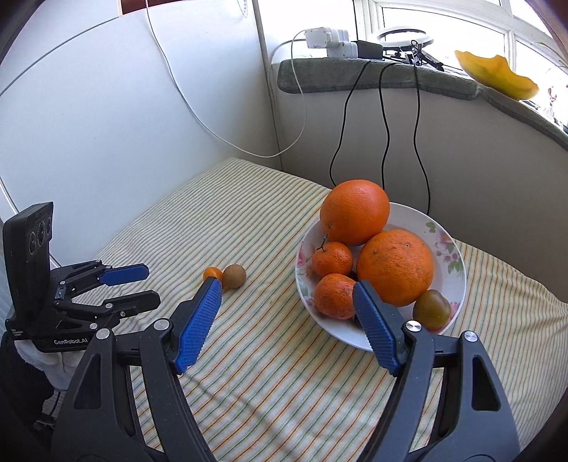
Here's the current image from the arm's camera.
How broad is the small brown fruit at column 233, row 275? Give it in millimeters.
26

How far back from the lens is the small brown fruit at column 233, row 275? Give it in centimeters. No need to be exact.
22

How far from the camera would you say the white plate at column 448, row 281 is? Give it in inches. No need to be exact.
7

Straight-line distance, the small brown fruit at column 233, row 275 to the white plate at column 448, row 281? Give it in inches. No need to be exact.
9

